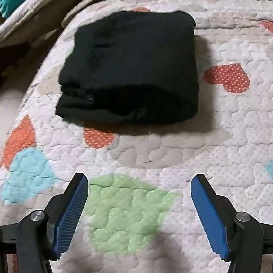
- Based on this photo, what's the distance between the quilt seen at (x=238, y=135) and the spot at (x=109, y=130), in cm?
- About 14.4 cm.
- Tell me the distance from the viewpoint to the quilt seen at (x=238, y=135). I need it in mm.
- About 190 mm.
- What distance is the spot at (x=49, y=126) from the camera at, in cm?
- About 25.4 cm.
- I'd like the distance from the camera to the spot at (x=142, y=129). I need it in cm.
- About 22.1 cm.
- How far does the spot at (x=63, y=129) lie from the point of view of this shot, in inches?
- About 9.7 in.
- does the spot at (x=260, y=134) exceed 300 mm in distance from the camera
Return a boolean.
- False
